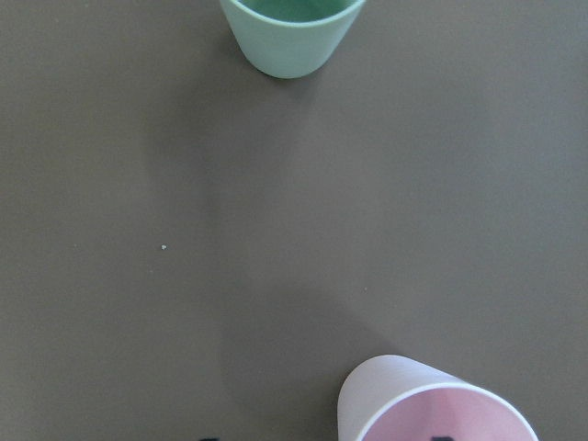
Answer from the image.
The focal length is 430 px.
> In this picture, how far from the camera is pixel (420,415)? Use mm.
234
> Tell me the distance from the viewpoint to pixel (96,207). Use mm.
236
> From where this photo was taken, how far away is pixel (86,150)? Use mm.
237
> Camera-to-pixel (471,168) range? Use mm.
251
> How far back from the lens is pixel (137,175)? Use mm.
238
